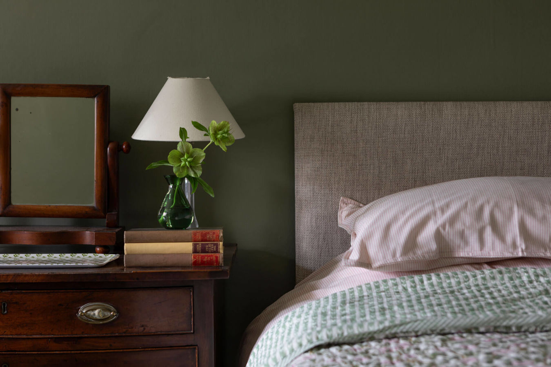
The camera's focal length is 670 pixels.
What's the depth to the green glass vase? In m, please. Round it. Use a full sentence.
The range from the camera to the green glass vase is 1.4m.
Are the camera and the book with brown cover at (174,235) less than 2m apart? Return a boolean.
True
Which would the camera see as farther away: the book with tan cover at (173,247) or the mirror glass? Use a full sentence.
Seen from the camera, of the book with tan cover at (173,247) and the mirror glass the further one is the mirror glass.
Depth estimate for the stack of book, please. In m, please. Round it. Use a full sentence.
From where the picture was taken, the stack of book is about 1.4m away.
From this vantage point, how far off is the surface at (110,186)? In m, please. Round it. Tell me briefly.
The surface at (110,186) is at a depth of 1.6m.
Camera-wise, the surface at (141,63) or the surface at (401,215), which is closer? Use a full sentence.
In this photo, of the surface at (141,63) and the surface at (401,215), the one closer to the camera is the surface at (401,215).
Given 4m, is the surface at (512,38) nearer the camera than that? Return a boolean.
True
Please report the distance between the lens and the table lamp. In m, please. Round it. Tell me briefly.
The table lamp appears at a camera distance of 1.5m.
